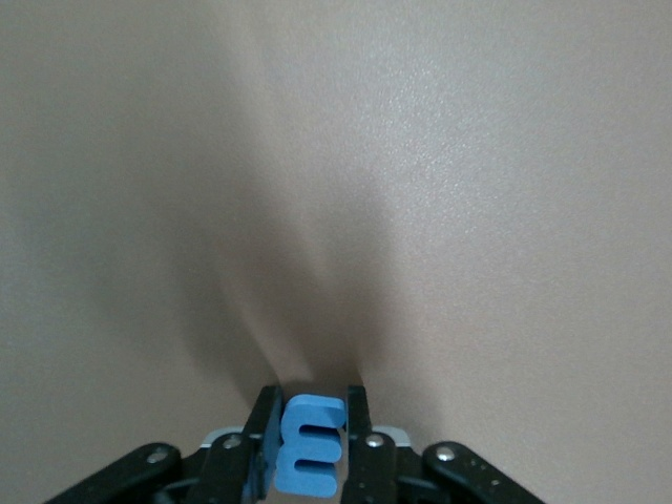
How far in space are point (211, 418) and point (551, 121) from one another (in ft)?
0.552

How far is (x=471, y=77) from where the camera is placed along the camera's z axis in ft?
0.471

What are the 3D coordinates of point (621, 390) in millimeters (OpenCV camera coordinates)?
(106, 50, 152)

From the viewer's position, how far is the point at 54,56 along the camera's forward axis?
0.482ft

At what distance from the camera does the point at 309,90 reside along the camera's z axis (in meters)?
0.146

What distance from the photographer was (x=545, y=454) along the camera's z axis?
0.155 m

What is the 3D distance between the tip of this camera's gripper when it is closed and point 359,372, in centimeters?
2.8

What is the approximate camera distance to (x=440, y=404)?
0.154 meters

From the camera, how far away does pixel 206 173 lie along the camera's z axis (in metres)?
0.149

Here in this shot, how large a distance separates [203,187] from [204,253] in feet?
0.080

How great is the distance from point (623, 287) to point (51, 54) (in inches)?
8.88

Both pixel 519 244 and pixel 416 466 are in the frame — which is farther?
pixel 519 244

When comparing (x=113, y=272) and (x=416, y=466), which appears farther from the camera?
(x=113, y=272)

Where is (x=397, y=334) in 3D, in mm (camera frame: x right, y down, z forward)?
(22, 29, 153)

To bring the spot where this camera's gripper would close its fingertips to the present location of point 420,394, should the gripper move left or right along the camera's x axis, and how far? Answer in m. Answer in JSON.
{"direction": "right", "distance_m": 0.041}

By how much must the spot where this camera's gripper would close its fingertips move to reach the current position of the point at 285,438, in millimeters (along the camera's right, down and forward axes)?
(-10, 4, -16)

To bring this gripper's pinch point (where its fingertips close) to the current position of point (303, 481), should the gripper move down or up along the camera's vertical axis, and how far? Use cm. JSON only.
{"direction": "down", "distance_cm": 2.0}

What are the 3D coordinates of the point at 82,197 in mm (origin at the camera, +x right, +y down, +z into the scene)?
(-96, -22, 151)

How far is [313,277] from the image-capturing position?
15.2 centimetres

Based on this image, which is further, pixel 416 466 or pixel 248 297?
pixel 248 297

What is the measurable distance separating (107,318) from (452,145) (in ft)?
0.475

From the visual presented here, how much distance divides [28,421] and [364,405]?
134mm

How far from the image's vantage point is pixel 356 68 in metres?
0.144

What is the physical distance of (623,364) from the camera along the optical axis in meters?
0.151

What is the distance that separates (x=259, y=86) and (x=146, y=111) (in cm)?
4.3
